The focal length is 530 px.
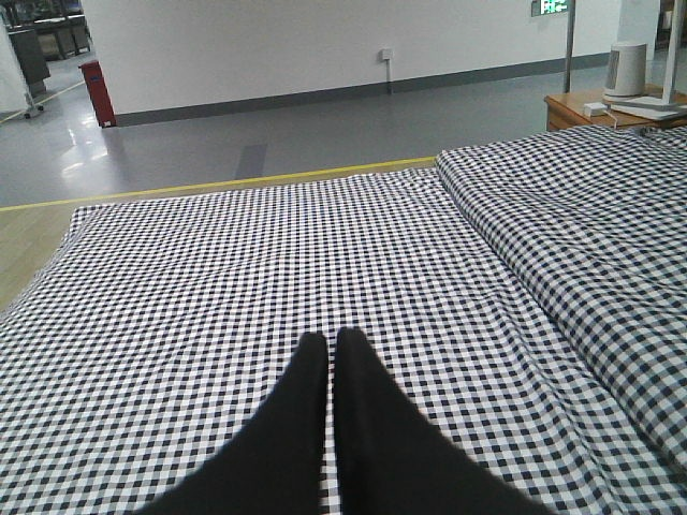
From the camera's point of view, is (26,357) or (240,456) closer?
(240,456)

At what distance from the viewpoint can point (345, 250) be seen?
1.114 meters

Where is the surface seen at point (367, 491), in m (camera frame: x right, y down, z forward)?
(0.004, 0.030, 0.063)

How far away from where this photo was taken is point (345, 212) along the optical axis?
1.285m

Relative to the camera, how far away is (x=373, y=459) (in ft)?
0.229

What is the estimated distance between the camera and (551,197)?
1091 mm

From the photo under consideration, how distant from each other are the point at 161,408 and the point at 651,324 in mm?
660

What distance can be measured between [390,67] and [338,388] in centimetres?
470.6

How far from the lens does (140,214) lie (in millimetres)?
1442

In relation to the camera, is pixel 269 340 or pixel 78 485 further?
pixel 269 340

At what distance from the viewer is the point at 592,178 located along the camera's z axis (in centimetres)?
111.8

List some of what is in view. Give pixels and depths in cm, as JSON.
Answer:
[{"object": "bed", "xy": [216, 269], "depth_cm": 110.5}]

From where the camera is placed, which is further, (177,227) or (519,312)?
(177,227)

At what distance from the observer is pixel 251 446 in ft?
0.243

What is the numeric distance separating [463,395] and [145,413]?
0.439 m

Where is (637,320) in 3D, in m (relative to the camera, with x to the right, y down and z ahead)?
(0.393, 0.109, 0.690)

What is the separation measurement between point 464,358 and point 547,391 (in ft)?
0.415

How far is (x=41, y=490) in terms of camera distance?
0.652 meters
